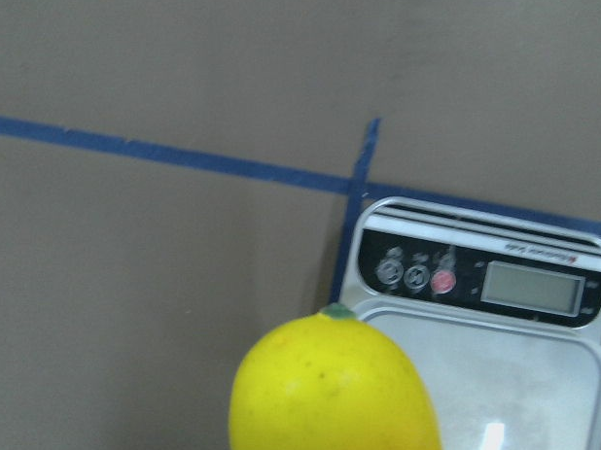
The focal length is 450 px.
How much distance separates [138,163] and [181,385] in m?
0.13

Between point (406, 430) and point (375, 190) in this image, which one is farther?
point (375, 190)

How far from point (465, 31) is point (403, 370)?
0.21 m

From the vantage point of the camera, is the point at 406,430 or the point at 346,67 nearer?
the point at 406,430

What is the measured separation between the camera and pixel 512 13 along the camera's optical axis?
10.38 inches

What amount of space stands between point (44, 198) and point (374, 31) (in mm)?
212

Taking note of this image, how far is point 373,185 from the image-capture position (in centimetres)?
26.3

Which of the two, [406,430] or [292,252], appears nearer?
[406,430]

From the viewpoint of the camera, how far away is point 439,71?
262 mm

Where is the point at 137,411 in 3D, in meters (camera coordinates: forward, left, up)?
(0.261, 0.094, -0.108)

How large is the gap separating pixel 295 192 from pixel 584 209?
17.2 cm

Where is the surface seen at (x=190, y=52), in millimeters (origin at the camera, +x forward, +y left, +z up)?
(259, 63, 98)

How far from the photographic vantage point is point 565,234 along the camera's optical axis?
259 mm

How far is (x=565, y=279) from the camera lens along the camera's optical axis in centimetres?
25.3

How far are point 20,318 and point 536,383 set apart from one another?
29.5 cm

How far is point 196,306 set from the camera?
10.29 inches

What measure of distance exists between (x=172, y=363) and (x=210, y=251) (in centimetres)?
6.9

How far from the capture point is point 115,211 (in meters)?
0.26

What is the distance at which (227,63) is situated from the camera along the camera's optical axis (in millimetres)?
259

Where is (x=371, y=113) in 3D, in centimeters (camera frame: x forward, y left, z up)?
(26.2, -4.1, 6.5)

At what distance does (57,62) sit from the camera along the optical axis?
0.846ft
